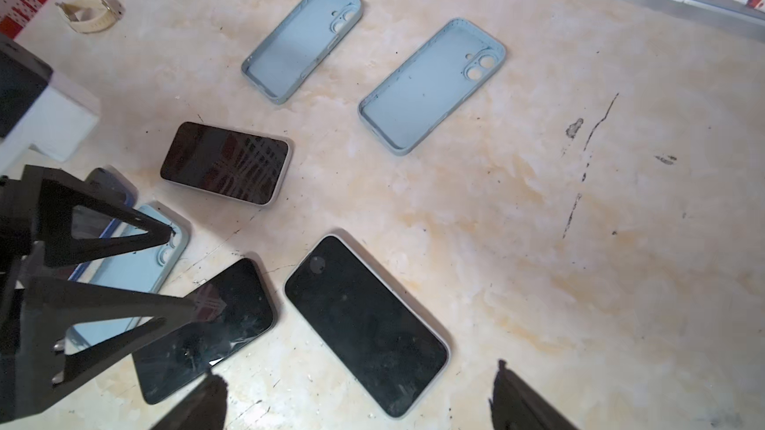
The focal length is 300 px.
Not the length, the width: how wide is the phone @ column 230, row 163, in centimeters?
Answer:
~6.9 cm
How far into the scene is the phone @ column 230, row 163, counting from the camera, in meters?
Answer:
~0.319 m
